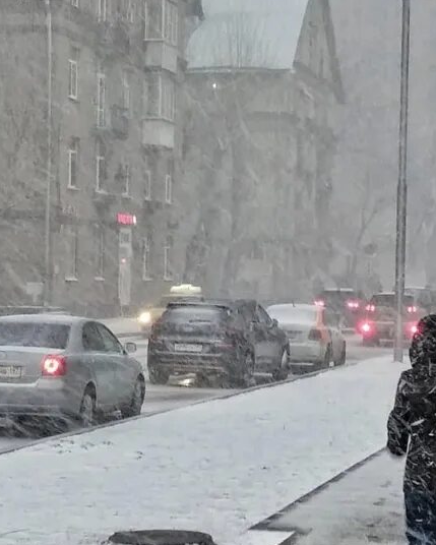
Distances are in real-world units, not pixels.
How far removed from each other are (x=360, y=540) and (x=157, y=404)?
13.0 metres

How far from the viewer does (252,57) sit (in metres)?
75.7

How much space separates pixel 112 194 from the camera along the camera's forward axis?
189 ft

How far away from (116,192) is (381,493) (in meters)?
46.0

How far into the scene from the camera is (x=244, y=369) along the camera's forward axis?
90.3 feet

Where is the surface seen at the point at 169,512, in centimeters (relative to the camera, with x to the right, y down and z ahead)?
(-35, 171, 1142)

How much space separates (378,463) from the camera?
15014 mm

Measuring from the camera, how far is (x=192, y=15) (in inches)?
2699

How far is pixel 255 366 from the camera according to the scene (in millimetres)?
29032

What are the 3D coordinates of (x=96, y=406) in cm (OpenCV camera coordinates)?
(-145, 159, 1911)

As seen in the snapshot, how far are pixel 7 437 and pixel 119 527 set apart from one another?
7504mm

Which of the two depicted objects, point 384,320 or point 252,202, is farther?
point 252,202

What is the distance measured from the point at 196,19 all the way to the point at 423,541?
7248 cm

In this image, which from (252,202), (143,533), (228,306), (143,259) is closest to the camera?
(143,533)

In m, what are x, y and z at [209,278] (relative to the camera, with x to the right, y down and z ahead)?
(-0.38, 0.27, 76.28)

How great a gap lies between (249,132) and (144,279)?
62.7 feet

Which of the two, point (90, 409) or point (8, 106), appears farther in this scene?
point (8, 106)

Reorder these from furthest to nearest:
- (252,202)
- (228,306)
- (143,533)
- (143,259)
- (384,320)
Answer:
1. (252,202)
2. (143,259)
3. (384,320)
4. (228,306)
5. (143,533)

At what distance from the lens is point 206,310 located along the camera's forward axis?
27445 millimetres

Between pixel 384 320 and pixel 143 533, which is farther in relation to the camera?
pixel 384 320

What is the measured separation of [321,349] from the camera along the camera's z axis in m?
33.6

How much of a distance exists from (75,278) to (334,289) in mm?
11979

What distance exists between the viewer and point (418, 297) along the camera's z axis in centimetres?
5330
